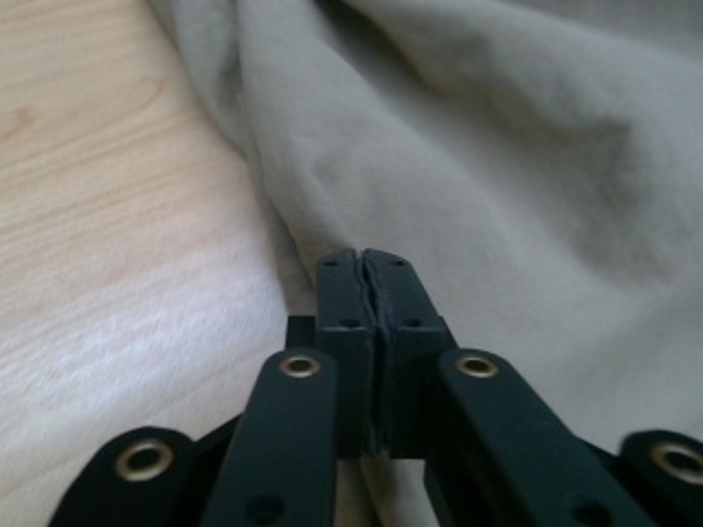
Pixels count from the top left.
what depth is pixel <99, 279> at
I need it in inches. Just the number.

4.7

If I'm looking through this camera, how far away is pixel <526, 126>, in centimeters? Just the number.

16.3

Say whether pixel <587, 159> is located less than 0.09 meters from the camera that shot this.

No

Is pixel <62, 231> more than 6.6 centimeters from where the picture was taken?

Yes

